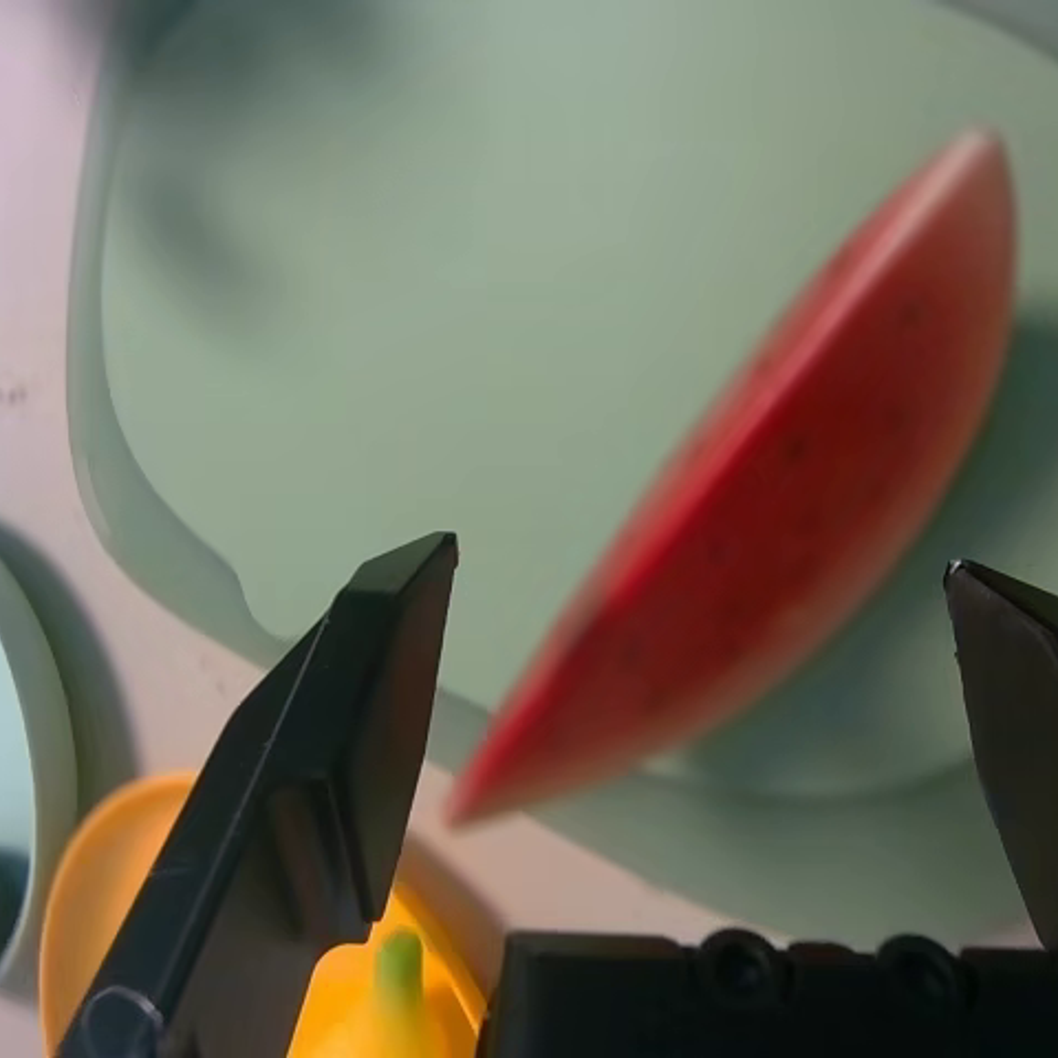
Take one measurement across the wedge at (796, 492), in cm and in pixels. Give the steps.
Physical size ≈ 11.9 cm
Opposite edges: (563, 792), (1013, 215)
Size in pixels = sqrt((1013 - 563)^2 + (792 - 215)^2) = 732 px
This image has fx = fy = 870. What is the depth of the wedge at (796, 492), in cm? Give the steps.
Distance from the camera = focal length * physical size / size in pixels = 870 * 11.9 / 732 = 14.1 cm
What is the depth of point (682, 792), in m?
0.203
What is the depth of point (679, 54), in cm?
19.7
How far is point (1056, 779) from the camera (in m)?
0.092
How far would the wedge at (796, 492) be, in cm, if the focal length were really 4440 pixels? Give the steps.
Distance from the camera = focal length * physical size / size in pixels = 4440 * 11.9 / 732 = 72.2 cm
